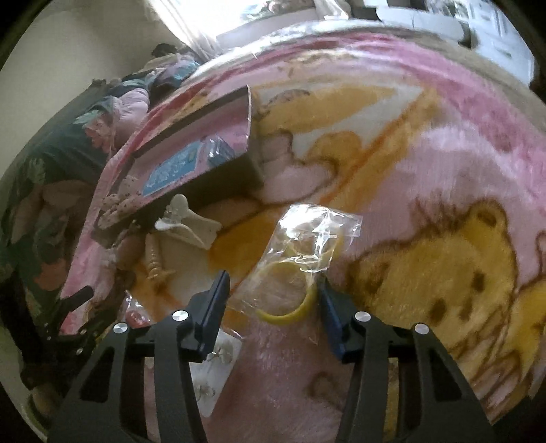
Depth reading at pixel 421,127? 0.163 m
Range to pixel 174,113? 0.539 m
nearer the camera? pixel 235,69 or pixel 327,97 Pixel 327,97
